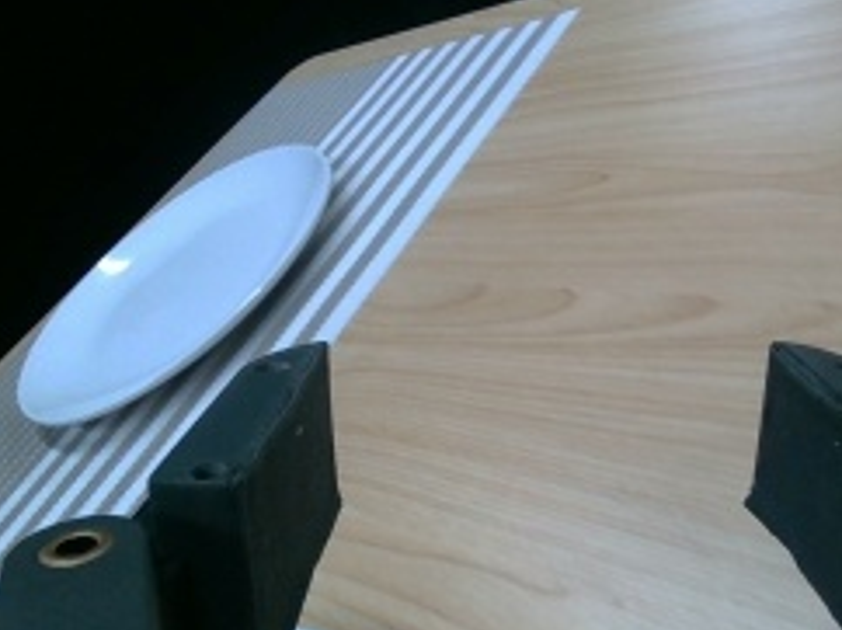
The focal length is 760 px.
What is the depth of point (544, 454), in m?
0.213
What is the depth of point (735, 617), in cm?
15.9
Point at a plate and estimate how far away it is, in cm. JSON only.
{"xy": [196, 262], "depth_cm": 44.6}
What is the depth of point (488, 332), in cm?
26.1
